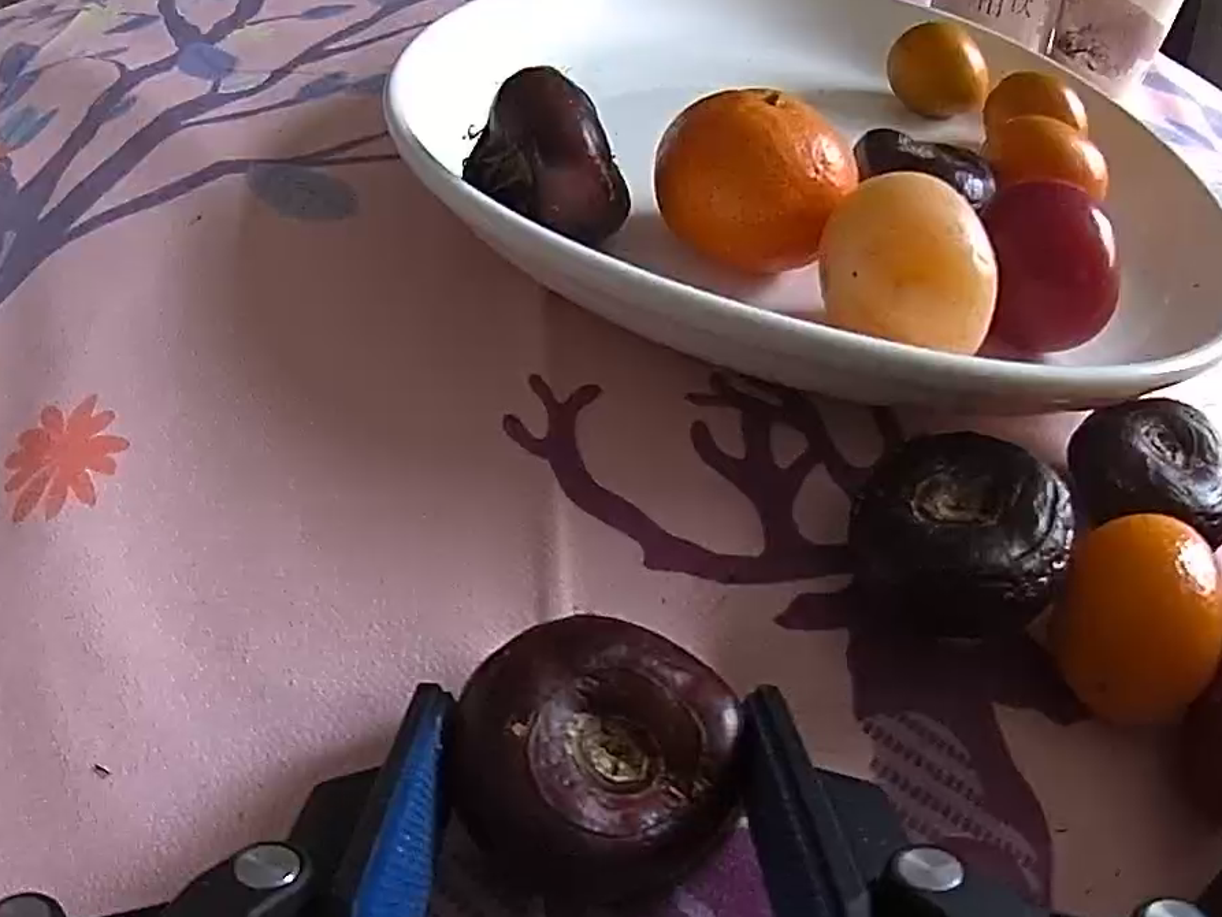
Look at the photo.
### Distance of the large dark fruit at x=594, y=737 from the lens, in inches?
4.2 inches

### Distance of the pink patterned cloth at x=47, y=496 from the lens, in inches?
5.9 inches

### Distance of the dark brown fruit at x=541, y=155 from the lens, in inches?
6.4 inches

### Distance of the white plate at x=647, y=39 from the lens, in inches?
10.9 inches

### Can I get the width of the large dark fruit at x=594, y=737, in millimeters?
37 millimeters

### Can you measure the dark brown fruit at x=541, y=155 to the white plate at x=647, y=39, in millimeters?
156 millimeters

